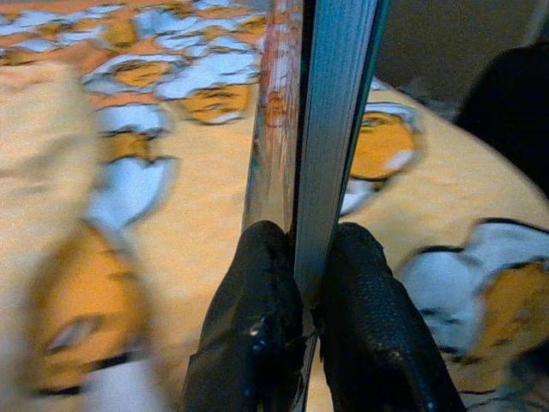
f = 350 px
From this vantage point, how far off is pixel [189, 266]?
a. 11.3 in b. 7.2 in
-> a
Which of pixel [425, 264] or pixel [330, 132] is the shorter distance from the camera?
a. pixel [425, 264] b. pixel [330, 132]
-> b
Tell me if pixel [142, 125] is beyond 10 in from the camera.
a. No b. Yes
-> b
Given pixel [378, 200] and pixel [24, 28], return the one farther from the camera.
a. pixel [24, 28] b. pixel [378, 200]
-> a
